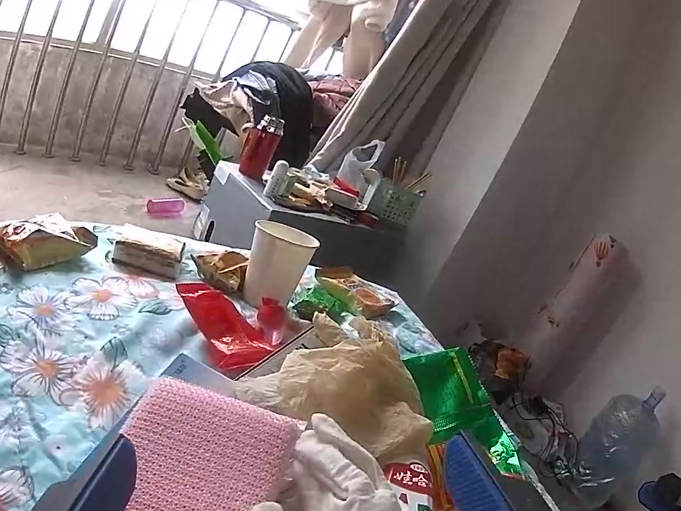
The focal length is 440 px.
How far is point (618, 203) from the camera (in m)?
1.408
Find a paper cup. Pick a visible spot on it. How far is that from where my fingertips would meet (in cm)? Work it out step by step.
Where the fingertips would meet: at (292, 437), depth ≈ 13.1 cm
Paper cup: at (279, 259), depth ≈ 45.1 cm
Forward = object depth − fingertip depth = 45.1 − 13.1 = 32.0 cm
Right of the fingertips ≈ -1.4 cm
Down from the fingertips ≈ -9.9 cm
Total distance = √(forward² + right² + down²) = √(32.0² + (-1.4)² + (-9.9)²) = 33.5 cm
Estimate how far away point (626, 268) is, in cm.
139.4
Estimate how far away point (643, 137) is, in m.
1.280
